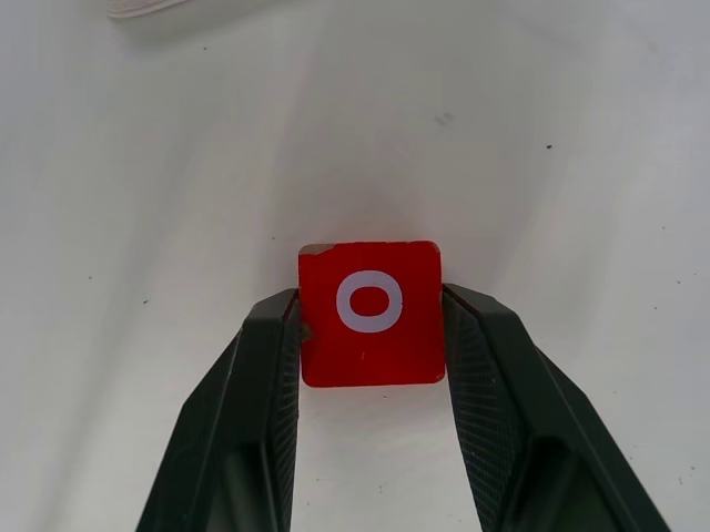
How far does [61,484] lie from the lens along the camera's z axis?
11.9 cm

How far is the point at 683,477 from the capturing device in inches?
4.51

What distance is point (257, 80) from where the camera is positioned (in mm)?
105

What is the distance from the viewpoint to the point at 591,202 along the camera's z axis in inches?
4.24

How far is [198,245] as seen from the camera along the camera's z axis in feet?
0.36

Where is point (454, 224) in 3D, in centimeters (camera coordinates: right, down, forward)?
(2.6, -1.0, 10.9)

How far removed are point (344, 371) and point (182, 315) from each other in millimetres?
46

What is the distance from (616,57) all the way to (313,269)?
0.293 ft

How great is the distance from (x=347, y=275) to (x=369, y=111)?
0.135 feet

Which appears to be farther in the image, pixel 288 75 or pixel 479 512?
pixel 288 75

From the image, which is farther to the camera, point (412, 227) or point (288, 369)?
point (412, 227)

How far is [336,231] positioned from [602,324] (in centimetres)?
7.1

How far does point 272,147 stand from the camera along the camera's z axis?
106 mm

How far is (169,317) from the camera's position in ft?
0.37

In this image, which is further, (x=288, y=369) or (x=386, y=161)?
(x=386, y=161)

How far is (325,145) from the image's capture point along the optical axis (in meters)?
0.11

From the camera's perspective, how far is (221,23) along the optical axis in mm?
102

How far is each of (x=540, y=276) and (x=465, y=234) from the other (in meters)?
0.02

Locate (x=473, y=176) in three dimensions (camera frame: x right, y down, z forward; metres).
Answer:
(0.031, -0.022, 0.107)

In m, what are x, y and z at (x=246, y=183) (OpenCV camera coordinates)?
(-0.025, -0.020, 0.107)

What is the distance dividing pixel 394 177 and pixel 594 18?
0.06 metres
